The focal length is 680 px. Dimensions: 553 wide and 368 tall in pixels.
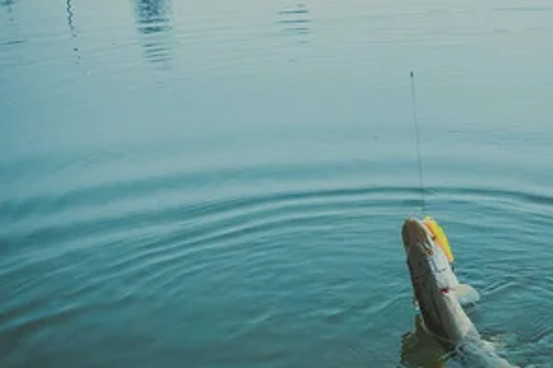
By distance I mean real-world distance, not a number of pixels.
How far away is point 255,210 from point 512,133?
4.37 meters

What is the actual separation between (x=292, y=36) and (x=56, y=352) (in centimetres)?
1293

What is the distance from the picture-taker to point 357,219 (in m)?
7.90

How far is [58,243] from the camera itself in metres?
7.87

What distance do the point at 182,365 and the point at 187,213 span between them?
2.84m

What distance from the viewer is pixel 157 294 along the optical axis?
6.80m

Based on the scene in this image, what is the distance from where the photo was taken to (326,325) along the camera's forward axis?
19.9 feet

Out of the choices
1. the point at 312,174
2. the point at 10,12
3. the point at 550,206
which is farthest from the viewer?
the point at 10,12

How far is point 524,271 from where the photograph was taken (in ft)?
21.2

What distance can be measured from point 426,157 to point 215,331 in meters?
4.58

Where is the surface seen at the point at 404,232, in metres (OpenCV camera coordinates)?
(0.94, 0.36, 4.94)

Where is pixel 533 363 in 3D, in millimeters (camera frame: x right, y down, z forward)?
(2049, 1436, 5243)

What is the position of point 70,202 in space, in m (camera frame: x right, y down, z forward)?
(-2.51, 0.23, 8.94)

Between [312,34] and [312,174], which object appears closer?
[312,174]

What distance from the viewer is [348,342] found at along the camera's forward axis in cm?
579

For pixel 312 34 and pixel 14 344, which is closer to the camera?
pixel 14 344

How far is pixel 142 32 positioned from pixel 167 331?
14109mm

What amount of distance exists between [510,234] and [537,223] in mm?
415

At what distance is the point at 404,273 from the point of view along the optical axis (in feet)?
22.2

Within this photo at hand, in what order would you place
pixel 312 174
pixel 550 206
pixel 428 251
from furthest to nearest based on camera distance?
1. pixel 312 174
2. pixel 550 206
3. pixel 428 251

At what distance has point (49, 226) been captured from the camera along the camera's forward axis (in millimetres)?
8288

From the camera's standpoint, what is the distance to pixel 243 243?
24.8 feet
